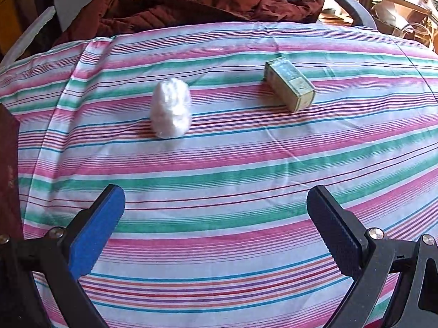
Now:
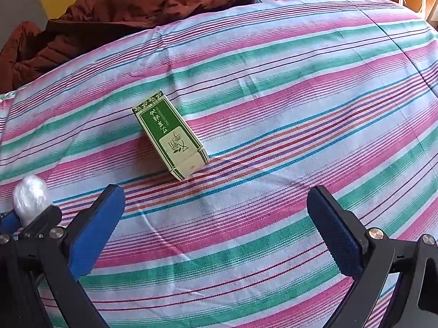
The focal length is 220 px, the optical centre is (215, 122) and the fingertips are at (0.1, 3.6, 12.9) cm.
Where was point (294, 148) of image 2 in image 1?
[357, 110]
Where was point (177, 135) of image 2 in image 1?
[300, 81]
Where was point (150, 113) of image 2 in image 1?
[280, 67]
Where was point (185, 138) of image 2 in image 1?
[305, 83]
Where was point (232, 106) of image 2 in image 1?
[320, 80]
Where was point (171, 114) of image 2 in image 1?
[294, 70]
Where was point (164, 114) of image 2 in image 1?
[290, 69]
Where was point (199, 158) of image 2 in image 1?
[310, 97]
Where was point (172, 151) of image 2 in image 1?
[298, 88]
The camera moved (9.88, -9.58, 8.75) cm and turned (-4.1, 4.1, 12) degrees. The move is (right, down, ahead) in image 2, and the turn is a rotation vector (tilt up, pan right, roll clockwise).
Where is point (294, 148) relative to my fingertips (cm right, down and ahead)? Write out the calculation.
Same point in image 1: (357, 110)
Lens distortion: too large to triangulate
Depth ≈ 17.9 cm
Right of the camera ≈ 6.8 cm
Down from the camera ≈ 2.3 cm
From the fingertips = (right, down, depth) − fingertips = (6.8, 2.3, 17.9) − (0.1, 3.6, 12.9) = (6.7, -1.3, 5.0) cm
Between the fingers? no
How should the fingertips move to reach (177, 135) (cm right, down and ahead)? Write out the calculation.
Same point in image 1: (300, 81)
Lens distortion: too large to triangulate
Depth ≈ 16.1 cm
Right of the camera = (x − centre x) × depth ÷ focal length = (177 − 215) × 16.1 ÷ 220 = -2.8 cm
Down from the camera = (y − centre y) × depth ÷ focal length = (135 − 122) × 16.1 ÷ 220 = 1.0 cm
From the fingertips = (right, down, depth) − fingertips = (-2.8, 1.0, 16.1) − (0.1, 3.6, 12.9) = (-2.9, -2.6, 3.2) cm
Between the fingers? no
